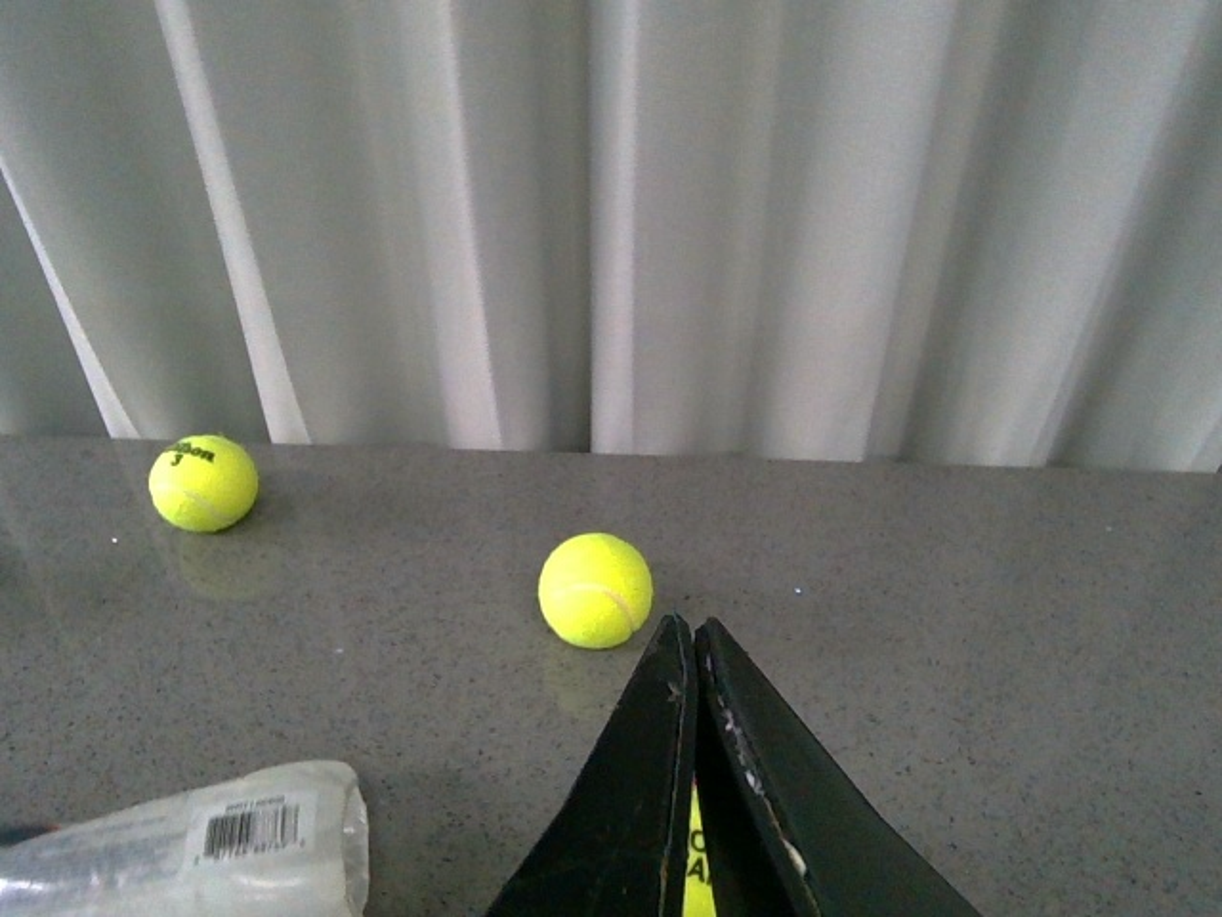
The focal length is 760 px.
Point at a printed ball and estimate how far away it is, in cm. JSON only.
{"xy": [203, 484], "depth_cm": 52.5}
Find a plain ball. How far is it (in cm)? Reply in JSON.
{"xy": [594, 591], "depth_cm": 42.9}
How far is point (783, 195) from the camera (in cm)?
56.0
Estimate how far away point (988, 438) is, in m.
0.657
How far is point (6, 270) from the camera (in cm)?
60.9
